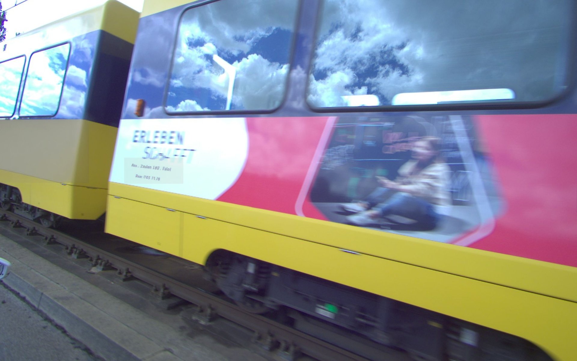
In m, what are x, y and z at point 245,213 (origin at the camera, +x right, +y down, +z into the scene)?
(-0.35, 0.19, 2.38)

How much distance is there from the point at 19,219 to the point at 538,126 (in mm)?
8078

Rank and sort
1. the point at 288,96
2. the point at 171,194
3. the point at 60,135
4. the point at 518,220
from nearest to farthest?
the point at 518,220, the point at 288,96, the point at 171,194, the point at 60,135

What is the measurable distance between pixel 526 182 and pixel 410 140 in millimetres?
620

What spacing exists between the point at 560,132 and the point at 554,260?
607 mm

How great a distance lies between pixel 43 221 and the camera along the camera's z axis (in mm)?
5191

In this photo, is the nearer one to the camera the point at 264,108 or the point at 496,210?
the point at 496,210

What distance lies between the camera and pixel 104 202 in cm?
345

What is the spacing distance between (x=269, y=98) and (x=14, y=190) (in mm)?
5002

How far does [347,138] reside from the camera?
2000 mm

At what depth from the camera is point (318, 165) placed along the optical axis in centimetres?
210

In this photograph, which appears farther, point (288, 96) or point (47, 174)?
point (47, 174)

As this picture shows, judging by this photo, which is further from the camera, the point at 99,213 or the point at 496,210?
the point at 99,213

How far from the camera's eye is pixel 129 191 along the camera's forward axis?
318 cm

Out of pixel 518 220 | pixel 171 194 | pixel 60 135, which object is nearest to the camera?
pixel 518 220

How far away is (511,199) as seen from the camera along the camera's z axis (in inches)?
62.1

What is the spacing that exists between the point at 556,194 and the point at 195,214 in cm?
249

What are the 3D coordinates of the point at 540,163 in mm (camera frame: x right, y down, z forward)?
(1260, -122, 1493)

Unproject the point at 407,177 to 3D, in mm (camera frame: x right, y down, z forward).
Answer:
(725, -63, 1826)

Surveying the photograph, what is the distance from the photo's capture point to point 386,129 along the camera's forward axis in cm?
190

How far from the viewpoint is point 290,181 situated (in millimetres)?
2222

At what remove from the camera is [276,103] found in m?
2.42

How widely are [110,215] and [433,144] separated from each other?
338cm
